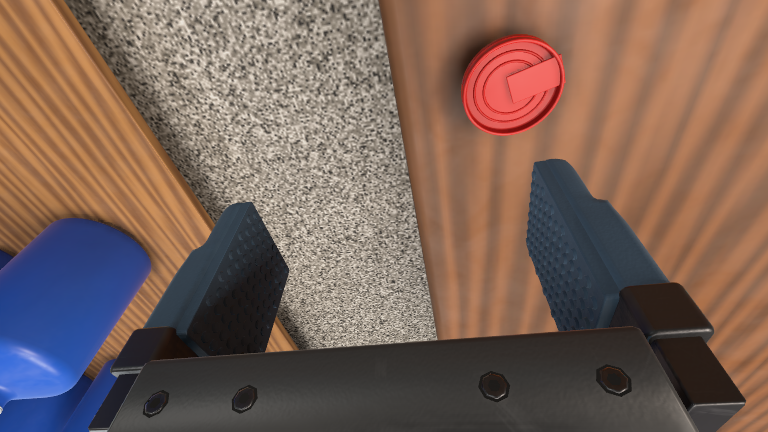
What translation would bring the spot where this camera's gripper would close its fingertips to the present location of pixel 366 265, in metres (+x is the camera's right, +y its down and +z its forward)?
(-0.076, 0.203, 1.355)

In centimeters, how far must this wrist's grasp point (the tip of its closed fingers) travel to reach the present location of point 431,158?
8.9

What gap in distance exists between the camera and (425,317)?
172.2 centimetres

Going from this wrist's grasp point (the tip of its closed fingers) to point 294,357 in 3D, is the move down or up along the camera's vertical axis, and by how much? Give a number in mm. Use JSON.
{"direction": "down", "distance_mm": 24}

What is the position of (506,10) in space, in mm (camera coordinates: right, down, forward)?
(54, -91, 158)

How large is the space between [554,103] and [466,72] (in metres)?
0.045

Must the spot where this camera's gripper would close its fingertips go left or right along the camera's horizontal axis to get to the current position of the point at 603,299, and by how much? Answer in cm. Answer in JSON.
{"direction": "right", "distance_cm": 4.2}

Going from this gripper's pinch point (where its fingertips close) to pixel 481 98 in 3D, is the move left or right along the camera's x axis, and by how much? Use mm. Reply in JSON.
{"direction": "right", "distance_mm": 43}

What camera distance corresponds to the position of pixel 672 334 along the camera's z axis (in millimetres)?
64

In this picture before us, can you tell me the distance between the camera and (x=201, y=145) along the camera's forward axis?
1.133 meters

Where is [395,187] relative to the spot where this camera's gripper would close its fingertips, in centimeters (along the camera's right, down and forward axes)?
(3.5, -9.9, 108.6)

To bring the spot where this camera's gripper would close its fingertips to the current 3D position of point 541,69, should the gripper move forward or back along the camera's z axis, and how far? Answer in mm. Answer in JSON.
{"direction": "forward", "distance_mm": 29}

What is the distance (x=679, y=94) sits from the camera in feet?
0.592

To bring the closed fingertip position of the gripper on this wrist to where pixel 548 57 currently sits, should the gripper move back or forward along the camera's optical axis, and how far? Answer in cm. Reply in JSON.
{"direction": "forward", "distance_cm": 2.8}

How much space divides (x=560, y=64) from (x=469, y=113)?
0.043 metres

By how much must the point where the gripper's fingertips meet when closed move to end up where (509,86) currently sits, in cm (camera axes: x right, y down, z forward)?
(5.5, -6.3, 3.5)

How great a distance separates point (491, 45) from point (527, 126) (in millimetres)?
44

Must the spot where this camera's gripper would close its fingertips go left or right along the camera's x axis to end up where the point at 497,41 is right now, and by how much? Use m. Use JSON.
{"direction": "right", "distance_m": 0.046}

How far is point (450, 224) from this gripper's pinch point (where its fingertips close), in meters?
0.119

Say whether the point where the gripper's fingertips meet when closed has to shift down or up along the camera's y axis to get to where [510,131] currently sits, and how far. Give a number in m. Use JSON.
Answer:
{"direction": "up", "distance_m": 0.045}
